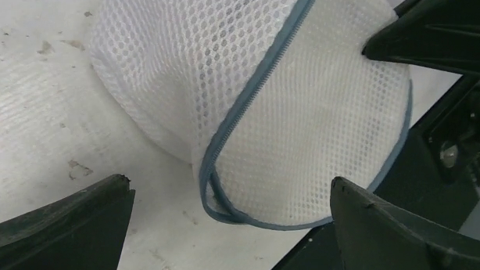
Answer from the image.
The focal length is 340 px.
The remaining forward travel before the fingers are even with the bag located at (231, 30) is 56 mm.
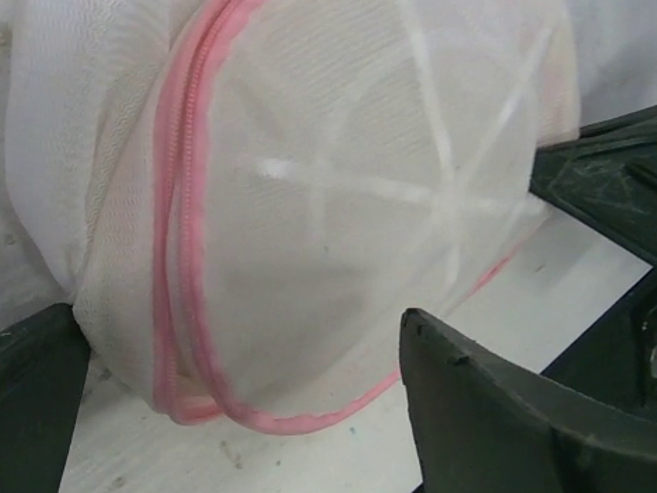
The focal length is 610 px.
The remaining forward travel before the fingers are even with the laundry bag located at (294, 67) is 44 mm.
